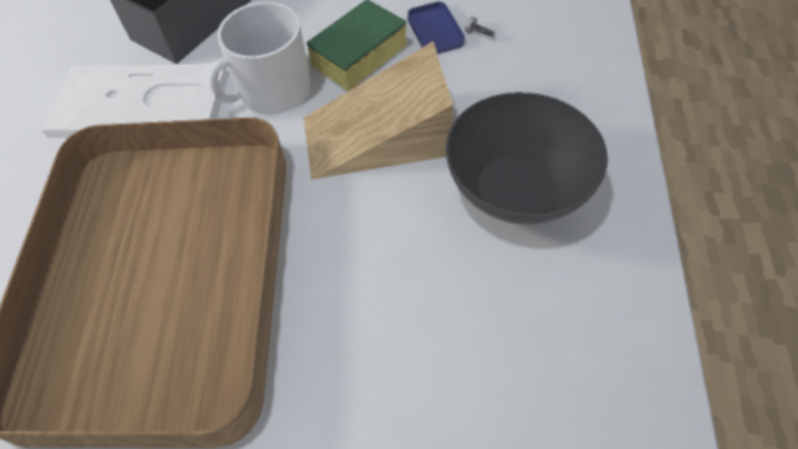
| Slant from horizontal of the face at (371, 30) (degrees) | 0 deg |
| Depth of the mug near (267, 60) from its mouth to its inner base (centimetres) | 8.3 centimetres |
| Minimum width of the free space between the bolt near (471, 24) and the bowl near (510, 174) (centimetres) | 14.1 centimetres |
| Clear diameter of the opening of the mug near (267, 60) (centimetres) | 8.0 centimetres |
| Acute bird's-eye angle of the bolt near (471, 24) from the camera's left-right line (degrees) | 38 deg |
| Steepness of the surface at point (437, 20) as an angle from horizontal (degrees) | 0 deg |
